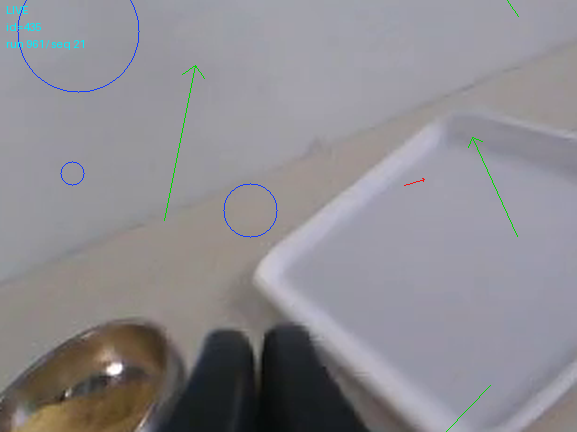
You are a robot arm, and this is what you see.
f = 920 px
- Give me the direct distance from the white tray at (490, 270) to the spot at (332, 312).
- 9.6 cm
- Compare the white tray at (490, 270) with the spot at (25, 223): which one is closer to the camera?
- The white tray at (490, 270)
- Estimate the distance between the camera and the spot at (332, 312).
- 54.5 cm
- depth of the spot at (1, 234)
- 83.7 cm
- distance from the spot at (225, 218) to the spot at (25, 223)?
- 20.8 cm
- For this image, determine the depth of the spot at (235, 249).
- 67.9 cm
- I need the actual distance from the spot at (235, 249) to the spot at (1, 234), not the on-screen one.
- 27.3 cm
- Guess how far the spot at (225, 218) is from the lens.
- 73.3 cm
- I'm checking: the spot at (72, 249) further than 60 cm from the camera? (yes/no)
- Yes
